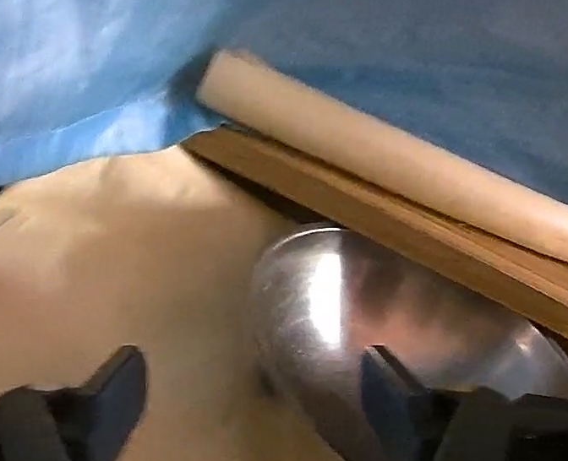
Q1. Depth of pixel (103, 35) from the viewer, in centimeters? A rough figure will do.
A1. 16 centimetres

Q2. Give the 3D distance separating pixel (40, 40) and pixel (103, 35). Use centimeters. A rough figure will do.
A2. 2 centimetres

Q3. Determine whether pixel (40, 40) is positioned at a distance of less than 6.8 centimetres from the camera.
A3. no

